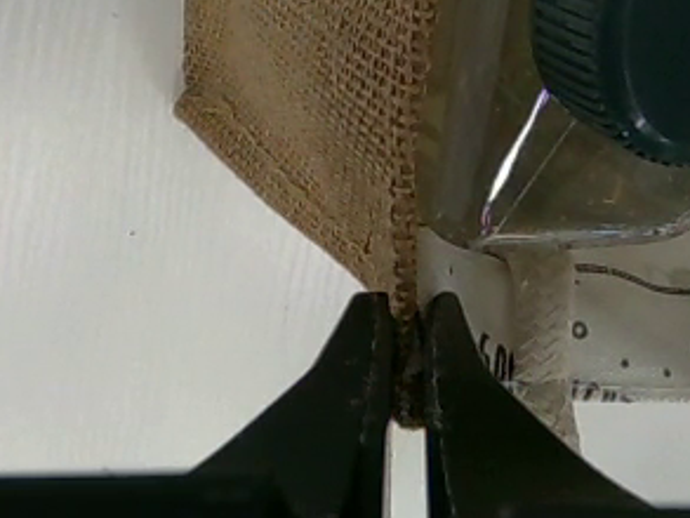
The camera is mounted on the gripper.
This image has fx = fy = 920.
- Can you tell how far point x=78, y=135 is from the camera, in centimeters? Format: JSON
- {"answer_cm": 26.3}
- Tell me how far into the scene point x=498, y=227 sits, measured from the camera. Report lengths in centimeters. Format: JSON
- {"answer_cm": 11.9}
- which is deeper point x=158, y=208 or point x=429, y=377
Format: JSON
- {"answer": "point x=158, y=208"}
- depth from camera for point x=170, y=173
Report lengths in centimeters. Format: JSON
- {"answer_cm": 27.5}
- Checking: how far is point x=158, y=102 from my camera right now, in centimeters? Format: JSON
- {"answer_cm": 26.5}
